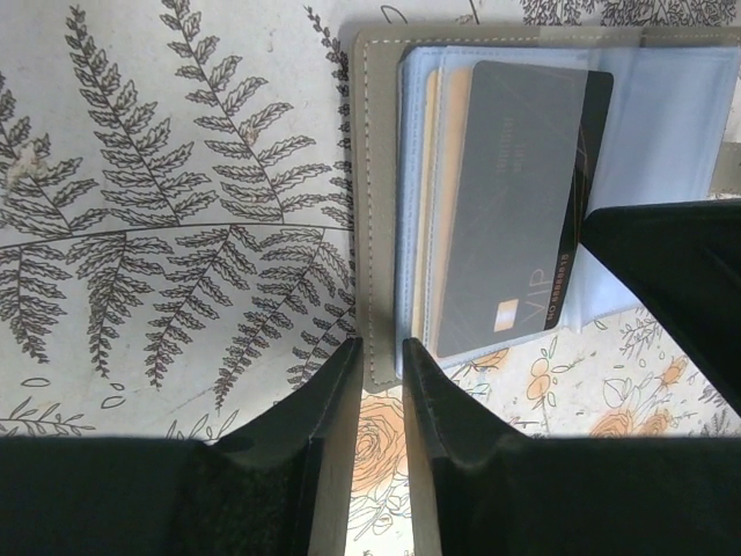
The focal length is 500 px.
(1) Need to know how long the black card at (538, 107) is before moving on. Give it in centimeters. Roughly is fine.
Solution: around 9 cm
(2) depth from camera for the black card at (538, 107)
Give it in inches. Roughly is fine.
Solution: It's roughly 6 in from the lens.
